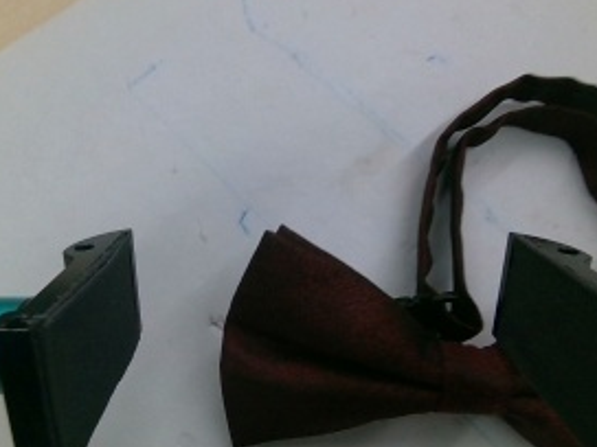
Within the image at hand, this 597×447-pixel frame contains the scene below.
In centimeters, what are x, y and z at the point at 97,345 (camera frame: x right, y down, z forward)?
(-3.3, 2.0, 7.6)

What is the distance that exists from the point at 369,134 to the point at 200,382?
0.324ft

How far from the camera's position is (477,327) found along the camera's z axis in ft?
0.380

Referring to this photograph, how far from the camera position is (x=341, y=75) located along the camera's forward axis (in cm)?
17.7

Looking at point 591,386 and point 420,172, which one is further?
point 420,172

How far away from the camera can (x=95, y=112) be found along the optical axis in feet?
0.550

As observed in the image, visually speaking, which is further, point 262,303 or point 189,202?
point 189,202

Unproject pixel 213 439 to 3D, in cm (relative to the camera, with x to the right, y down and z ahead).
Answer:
(-2.4, 6.0, 13.0)

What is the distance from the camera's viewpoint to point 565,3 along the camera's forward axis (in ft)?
0.631

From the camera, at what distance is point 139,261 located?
148 mm

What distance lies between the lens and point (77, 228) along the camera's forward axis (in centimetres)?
15.1

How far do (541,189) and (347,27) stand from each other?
0.300ft

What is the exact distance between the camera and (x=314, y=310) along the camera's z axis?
11.5 centimetres

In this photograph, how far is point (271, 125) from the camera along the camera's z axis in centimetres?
16.8

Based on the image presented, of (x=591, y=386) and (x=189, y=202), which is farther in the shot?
(x=189, y=202)

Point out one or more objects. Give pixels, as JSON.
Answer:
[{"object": "bow tie", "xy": [332, 351]}]

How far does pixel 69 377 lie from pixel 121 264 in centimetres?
2.6

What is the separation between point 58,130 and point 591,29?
201mm
